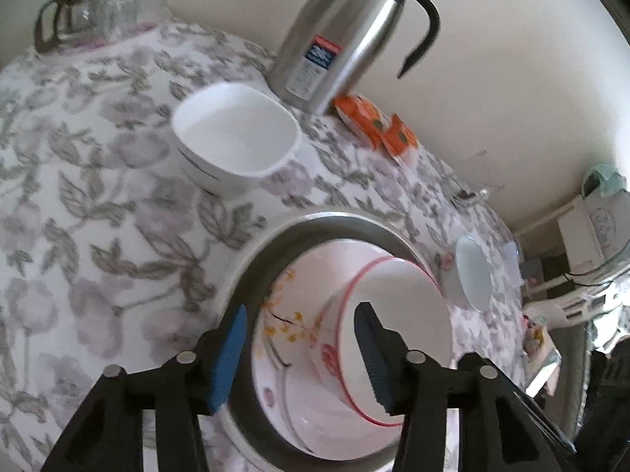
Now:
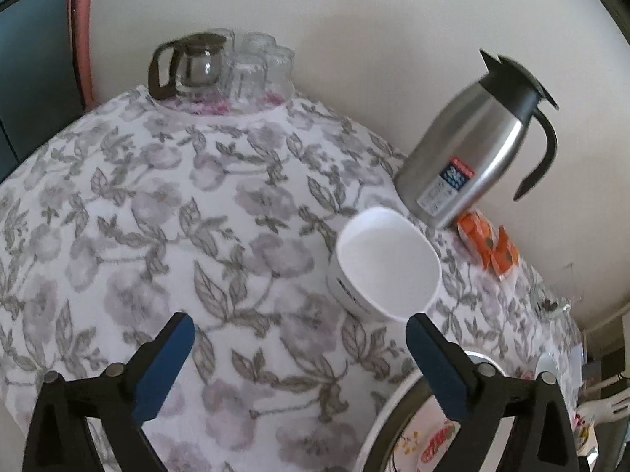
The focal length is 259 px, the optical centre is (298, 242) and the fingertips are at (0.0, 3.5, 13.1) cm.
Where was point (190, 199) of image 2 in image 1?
[61, 123]
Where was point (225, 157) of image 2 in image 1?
[95, 82]
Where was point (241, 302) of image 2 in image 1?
[99, 197]
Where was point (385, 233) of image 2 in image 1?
[237, 109]
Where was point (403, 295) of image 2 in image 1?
[257, 159]
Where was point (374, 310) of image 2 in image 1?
[222, 173]
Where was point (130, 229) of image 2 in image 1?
[12, 163]
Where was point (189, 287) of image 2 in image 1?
[55, 196]
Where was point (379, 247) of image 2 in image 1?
[231, 122]
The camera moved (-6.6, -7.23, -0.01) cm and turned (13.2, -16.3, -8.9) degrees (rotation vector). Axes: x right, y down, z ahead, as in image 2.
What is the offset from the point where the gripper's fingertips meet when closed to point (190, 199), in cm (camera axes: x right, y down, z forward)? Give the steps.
In image 1: (61, 123)
Lens distortion: too large to triangulate
Estimated depth ≈ 27.5 cm
Right of the camera ≈ -12.3 cm
Down from the camera ≈ -4.9 cm
Offset = (right, down, depth) − fingertips = (-12.3, -4.9, 27.5) − (0.0, 3.5, 13.1) = (-12.3, -8.4, 14.4) cm
Would closing now pinch that exact spot? no
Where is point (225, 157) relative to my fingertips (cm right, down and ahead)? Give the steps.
In image 1: (95, 82)
Lens distortion: too large to triangulate
Estimated depth ≈ 32.1 cm
Right of the camera ≈ -9.7 cm
Down from the camera ≈ -11.3 cm
Offset = (right, down, depth) − fingertips = (-9.7, -11.3, 32.1) − (0.0, 3.5, 13.1) = (-9.7, -14.8, 19.0) cm
Would closing now pinch that exact spot? no
